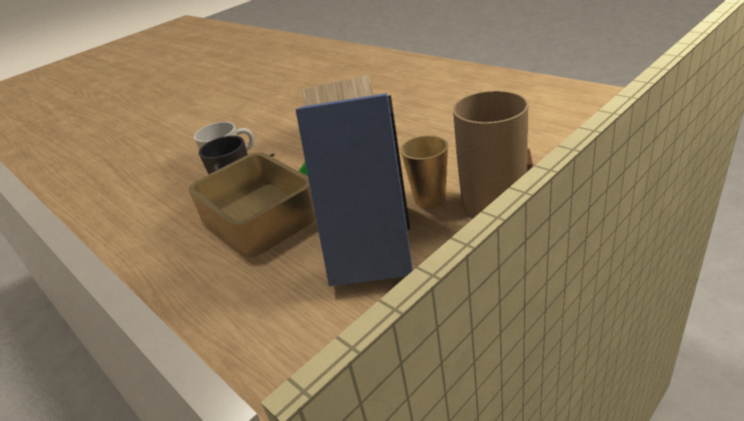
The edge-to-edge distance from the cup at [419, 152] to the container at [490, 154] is 1.4 centimetres.
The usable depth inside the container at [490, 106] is 14.8 centimetres.
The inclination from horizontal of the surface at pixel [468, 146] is 90°.
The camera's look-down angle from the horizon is 35°.
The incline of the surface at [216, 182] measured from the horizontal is 90°.
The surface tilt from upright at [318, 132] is 21°.
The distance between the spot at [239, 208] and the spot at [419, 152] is 30.2 centimetres.
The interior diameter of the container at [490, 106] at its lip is 8.9 centimetres.
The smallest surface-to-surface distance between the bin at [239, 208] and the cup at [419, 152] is 13.8 centimetres.
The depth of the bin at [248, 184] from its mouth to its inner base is 5.1 centimetres.
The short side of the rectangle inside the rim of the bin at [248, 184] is 12.2 centimetres.
